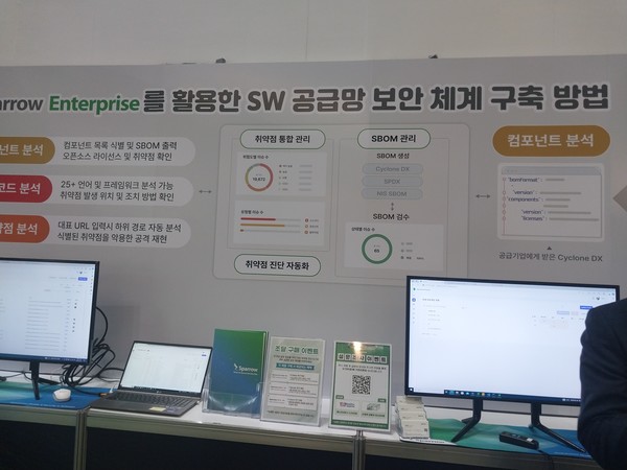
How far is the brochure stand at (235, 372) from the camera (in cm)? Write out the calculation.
Edge pixels: (239, 329), (231, 414)
True size ≈ 32.4 cm
Size in pixels = √((239 − 231)² + (414 − 329)²) = 85 px
Focal length ≈ 470 px
Depth = focal length × true size / size in pixels = 470 × 32.4 / 85 = 179.2 cm
